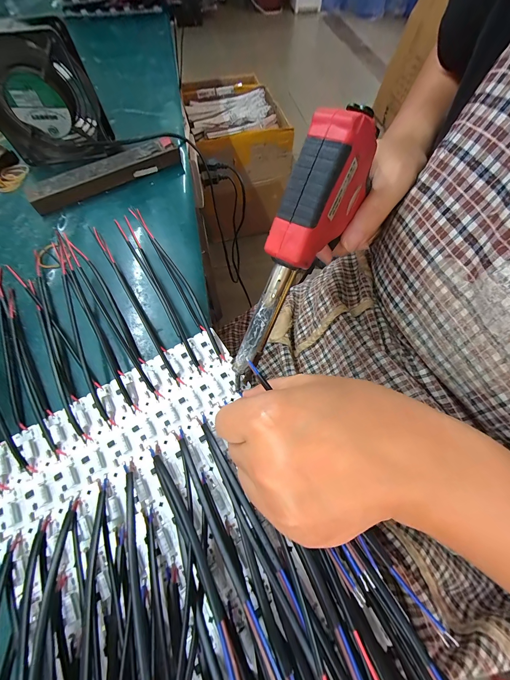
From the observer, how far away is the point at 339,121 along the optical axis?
0.132m

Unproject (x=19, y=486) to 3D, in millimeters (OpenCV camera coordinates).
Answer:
(-169, 105, 184)

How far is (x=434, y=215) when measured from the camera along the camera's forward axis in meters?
0.163

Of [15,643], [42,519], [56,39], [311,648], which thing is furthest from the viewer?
[56,39]

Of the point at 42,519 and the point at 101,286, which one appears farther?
the point at 101,286

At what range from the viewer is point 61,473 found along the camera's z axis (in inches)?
7.37

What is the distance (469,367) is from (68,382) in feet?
0.967

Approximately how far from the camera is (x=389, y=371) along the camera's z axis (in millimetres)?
203

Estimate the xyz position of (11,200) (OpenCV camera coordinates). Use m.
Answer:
(-0.311, -0.178, 0.328)

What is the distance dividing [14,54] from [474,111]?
44.1 cm

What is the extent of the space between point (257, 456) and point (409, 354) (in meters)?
0.163

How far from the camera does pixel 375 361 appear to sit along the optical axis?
0.211 meters

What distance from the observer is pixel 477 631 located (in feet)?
0.594

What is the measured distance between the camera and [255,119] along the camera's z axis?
96.5cm

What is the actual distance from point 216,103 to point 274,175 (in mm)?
342

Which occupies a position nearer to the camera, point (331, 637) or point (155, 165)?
point (331, 637)

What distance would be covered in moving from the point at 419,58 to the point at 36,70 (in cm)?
170.6

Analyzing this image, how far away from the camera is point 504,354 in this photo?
0.429 feet

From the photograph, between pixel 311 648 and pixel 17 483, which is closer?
pixel 311 648

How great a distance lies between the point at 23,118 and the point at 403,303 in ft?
1.565

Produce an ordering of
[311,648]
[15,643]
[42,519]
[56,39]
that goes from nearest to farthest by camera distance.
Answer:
[311,648], [15,643], [42,519], [56,39]

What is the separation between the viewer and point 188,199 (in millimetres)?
334

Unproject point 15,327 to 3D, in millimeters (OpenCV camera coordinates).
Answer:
(-227, -12, 243)
